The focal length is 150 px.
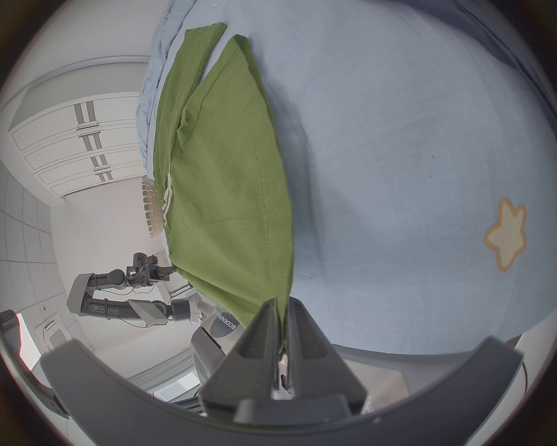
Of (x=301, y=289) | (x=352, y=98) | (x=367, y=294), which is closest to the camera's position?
(x=352, y=98)

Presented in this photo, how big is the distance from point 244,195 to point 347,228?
8.5 cm

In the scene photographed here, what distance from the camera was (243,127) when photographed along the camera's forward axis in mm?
110

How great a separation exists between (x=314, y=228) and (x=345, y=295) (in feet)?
0.188

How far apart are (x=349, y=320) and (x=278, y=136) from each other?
0.158 metres

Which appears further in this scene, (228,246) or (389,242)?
(228,246)

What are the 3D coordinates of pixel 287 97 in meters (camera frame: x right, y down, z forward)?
(0.007, -0.090, 0.089)

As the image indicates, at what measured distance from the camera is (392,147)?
0.061 metres

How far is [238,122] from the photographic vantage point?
0.112 metres

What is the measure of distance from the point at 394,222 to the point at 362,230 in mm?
19

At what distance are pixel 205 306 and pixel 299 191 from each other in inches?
18.56

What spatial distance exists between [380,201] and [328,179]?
0.110ft

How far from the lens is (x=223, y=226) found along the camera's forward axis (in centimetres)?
15.3

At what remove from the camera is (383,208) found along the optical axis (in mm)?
73

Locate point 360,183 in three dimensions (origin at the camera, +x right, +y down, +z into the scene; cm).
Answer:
(4.7, -2.2, 7.8)

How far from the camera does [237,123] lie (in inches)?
4.47

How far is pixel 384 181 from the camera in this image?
0.069 m

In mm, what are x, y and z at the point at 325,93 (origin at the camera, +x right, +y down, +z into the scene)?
(30, -80, 73)

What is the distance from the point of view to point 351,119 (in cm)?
6.9

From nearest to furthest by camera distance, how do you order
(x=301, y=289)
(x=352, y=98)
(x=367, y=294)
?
(x=352, y=98), (x=367, y=294), (x=301, y=289)

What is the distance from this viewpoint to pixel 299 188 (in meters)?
0.105

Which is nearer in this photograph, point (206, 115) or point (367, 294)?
point (367, 294)

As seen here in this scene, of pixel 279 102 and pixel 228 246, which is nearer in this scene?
pixel 279 102
